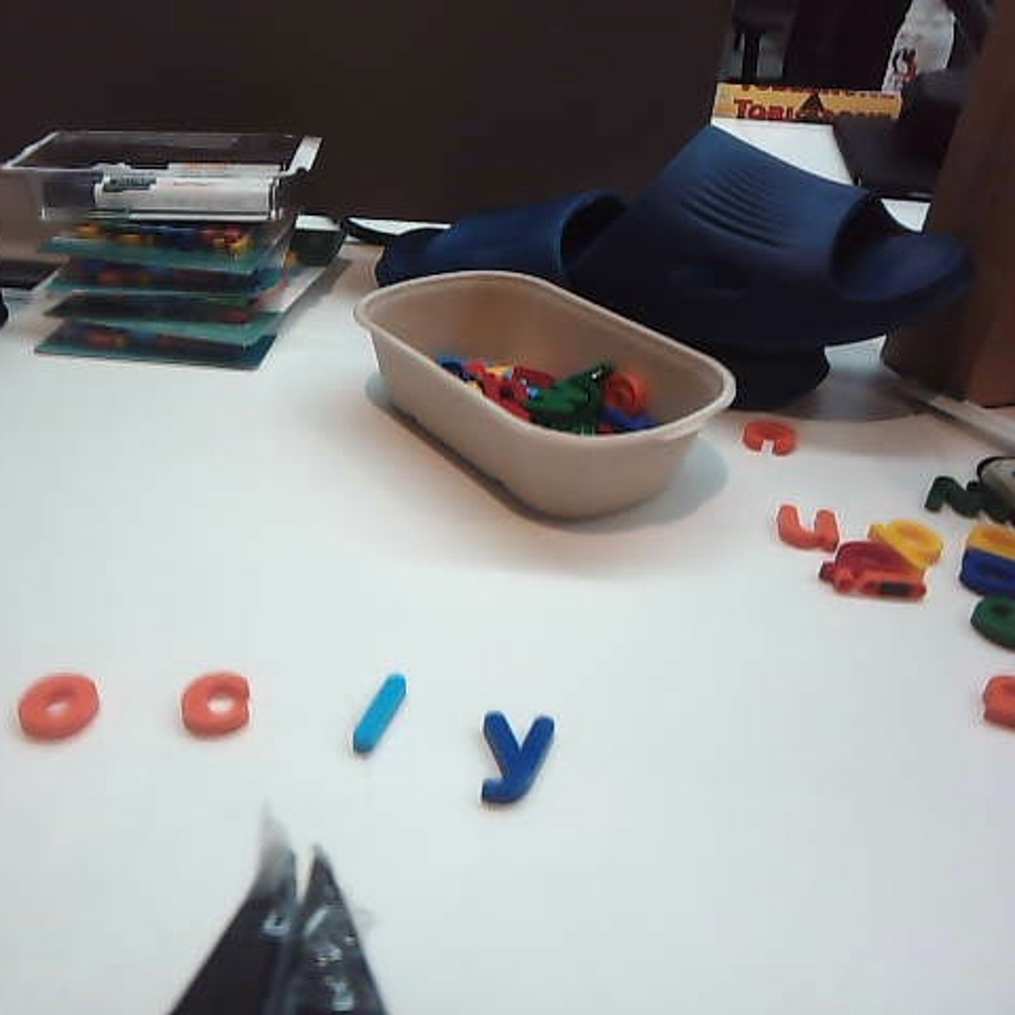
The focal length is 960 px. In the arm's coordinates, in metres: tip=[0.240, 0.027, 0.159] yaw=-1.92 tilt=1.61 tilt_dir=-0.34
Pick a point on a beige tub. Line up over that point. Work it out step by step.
Beige tub: pixel (546, 455)
Going straight down, the gripper lands: below the image
Gap right in the image ≈ 0.066 m
Gap up in the image ≈ 0.278 m
Image right, in the arm's axes = (cos(yaw), sin(yaw)) = (cos(-1.92), sin(-1.92)) = (-0.342, -0.940)
Image up, in the arm's axes = (-sin(yaw), cos(yaw)) = (0.940, -0.342)
Move = gap right × image right + gap up × image up = 0.066 × (-0.342, -0.940) + 0.278 × (0.940, -0.342) = (0.239, -0.157) m
Goal = tip + move = (0.240, 0.027) + (0.239, -0.157) = (0.479, -0.130) m
Distance to move = √(0.239² + (-0.157)²) = 0.286 m
Lined up to begin with (within 0.02 m)? 0.286 ≥ 0.02, so no
